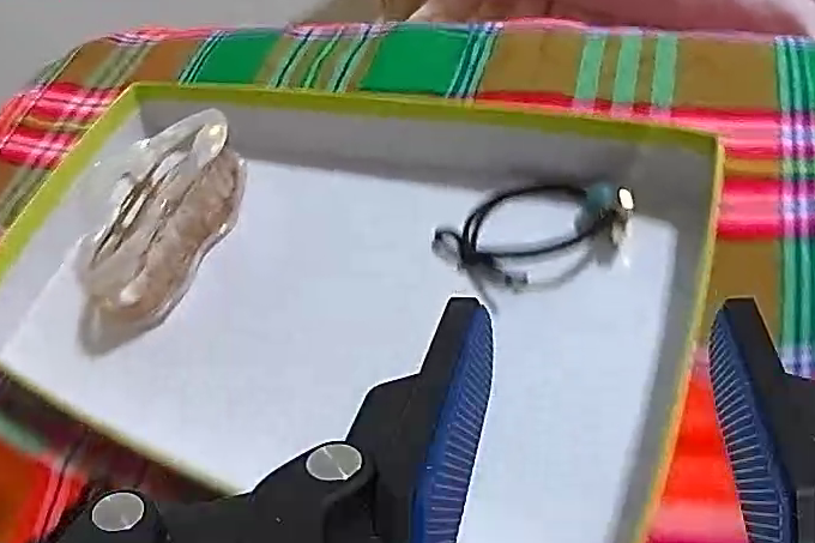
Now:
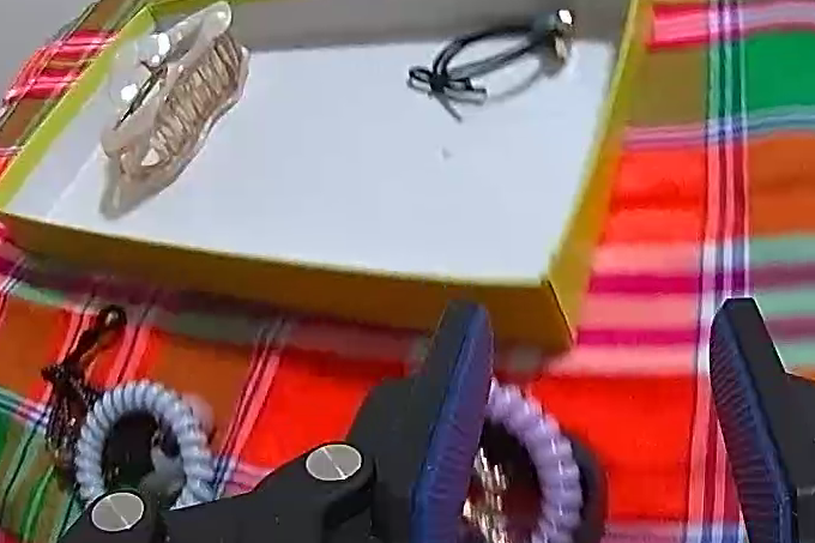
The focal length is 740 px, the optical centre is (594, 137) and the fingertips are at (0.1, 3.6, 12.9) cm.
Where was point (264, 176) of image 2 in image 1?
[265, 337]
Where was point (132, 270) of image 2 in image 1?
[114, 435]
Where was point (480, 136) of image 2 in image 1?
[518, 330]
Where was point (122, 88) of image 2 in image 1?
[101, 198]
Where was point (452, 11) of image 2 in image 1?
[487, 157]
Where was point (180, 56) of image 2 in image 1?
[167, 175]
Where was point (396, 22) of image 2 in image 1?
[420, 158]
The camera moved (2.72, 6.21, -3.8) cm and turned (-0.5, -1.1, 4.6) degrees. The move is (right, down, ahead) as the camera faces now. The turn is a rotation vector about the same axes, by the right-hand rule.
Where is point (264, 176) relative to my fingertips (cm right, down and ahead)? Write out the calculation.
Match in image 1: (265, 337)
Lens distortion: too large to triangulate
Depth ≈ 27.1 cm
Right of the camera ≈ -13.0 cm
Down from the camera ≈ 1.6 cm
Offset = (right, down, depth) - fingertips = (-13.0, 1.6, 27.1) - (0.1, 3.6, 12.9) = (-13.1, -2.0, 14.2) cm
Between the fingers? no
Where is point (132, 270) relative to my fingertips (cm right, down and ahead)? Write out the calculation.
Match in image 1: (114, 435)
Lens distortion: too large to triangulate
Depth ≈ 23.3 cm
Right of the camera ≈ -17.2 cm
Down from the camera ≈ 5.0 cm
Offset = (right, down, depth) - fingertips = (-17.2, 5.0, 23.3) - (0.1, 3.6, 12.9) = (-17.3, 1.4, 10.4) cm
Between the fingers? no
